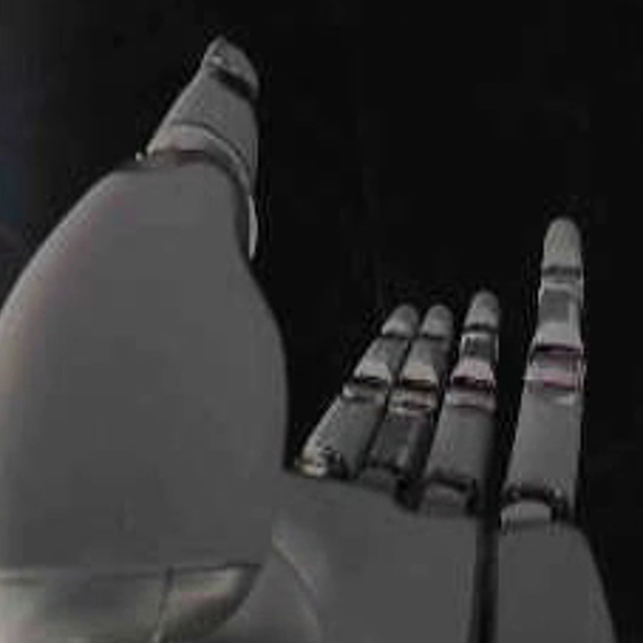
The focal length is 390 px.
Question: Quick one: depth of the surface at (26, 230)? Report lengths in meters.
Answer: about 0.89 meters

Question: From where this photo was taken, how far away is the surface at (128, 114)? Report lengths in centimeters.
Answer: about 73 centimeters

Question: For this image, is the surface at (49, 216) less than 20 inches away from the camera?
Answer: no

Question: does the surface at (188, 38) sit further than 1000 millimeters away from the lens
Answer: no

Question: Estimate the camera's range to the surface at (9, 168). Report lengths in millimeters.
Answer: about 925 millimeters

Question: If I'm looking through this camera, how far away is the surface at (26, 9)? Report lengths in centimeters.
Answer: about 88 centimeters

